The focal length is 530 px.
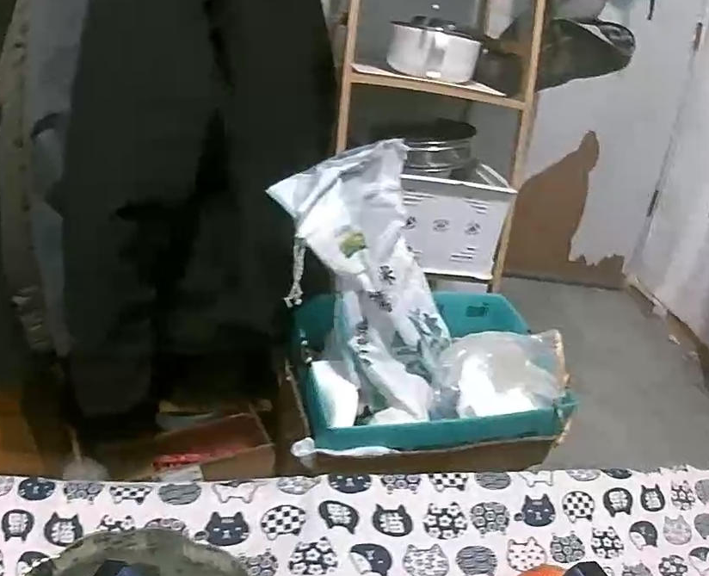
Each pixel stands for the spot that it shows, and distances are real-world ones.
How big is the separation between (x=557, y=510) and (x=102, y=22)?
684mm

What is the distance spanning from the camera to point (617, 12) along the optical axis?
4.610 feet

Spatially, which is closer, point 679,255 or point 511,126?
point 511,126

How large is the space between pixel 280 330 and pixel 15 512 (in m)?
0.407

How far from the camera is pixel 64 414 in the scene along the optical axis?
83.9 cm

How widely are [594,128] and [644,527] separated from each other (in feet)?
4.893

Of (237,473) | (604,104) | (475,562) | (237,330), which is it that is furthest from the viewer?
(604,104)

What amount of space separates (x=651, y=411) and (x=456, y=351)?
0.956 m

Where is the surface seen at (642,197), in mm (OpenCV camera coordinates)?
(1057, -391, 1756)

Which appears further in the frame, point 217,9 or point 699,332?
point 699,332

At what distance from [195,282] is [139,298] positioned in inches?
4.13

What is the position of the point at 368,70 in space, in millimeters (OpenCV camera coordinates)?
(22, -341, 771)

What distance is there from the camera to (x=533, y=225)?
177.3cm

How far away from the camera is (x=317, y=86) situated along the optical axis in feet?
2.496

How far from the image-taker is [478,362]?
0.666m

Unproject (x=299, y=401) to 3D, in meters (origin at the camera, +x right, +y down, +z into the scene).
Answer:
(-0.069, 0.141, 0.647)

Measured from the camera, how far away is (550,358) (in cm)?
62.9

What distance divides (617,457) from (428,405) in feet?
2.398

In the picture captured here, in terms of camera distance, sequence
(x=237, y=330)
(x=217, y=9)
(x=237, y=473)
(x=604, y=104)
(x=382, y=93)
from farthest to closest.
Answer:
(x=604, y=104) > (x=382, y=93) > (x=237, y=473) > (x=237, y=330) > (x=217, y=9)

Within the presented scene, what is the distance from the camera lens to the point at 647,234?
181.5 cm

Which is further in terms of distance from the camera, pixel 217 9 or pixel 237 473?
pixel 237 473

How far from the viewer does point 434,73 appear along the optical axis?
781mm

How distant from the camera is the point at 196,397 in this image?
863 millimetres
